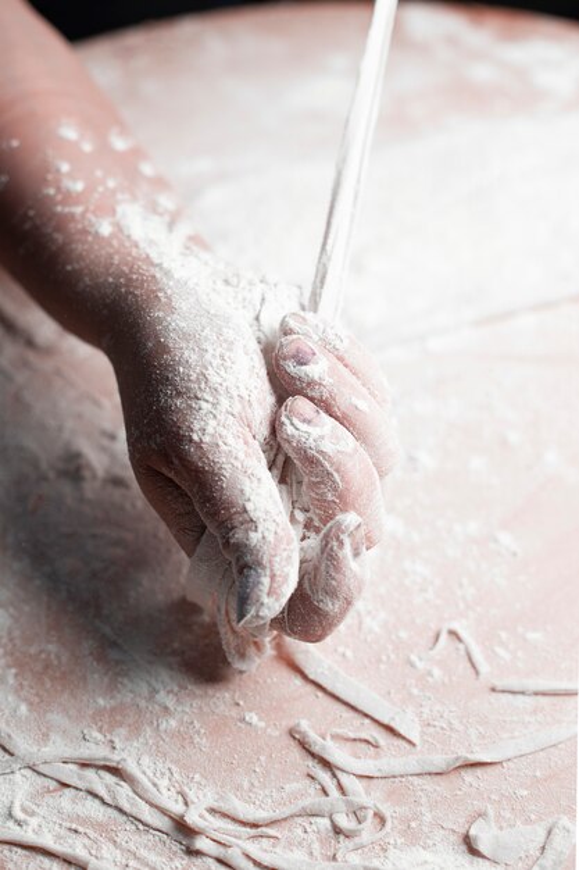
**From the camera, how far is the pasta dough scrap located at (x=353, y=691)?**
45.4 centimetres

